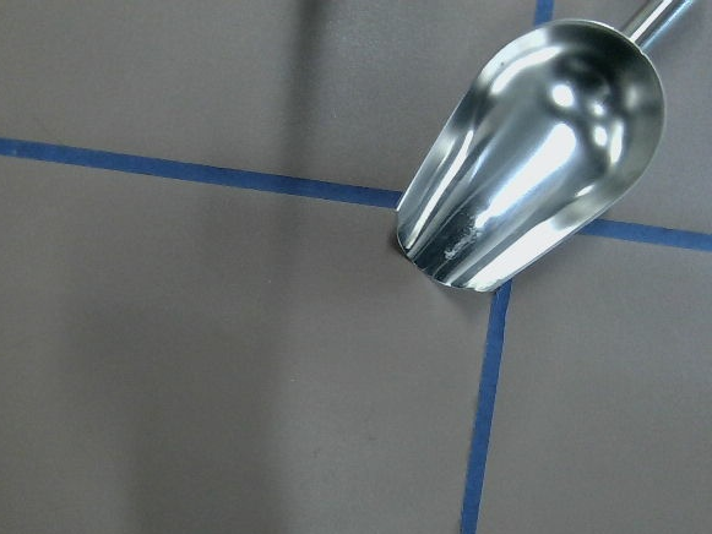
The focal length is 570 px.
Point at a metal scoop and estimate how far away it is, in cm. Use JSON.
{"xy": [534, 153], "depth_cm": 29.9}
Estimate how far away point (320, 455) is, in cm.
32.9
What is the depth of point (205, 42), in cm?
32.3
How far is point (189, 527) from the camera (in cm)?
33.1
